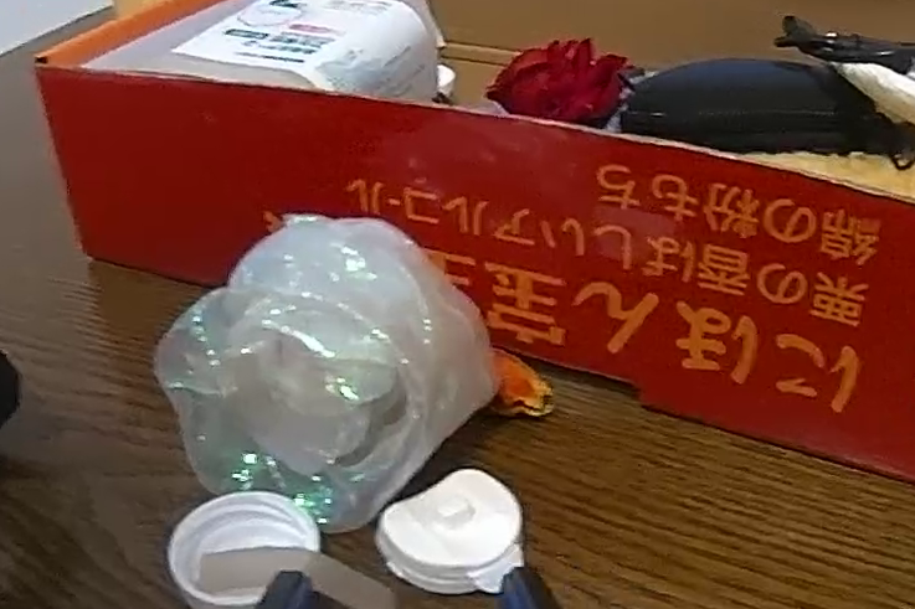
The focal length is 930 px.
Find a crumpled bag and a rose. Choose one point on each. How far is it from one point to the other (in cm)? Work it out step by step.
Crumpled bag: pixel (325, 350), depth ≈ 16.5 cm
Rose: pixel (561, 77), depth ≈ 28.9 cm
Offset across the image ≈ 11.4 cm
Depth offset = 28.9 − 16.5 = 12.4 cm
Distance = √(offset across the image² + depth offset²) = √(11.4² + 12.4²) = 16.8 cm
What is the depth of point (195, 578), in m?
0.172
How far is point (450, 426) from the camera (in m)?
0.184
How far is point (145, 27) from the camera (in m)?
0.289
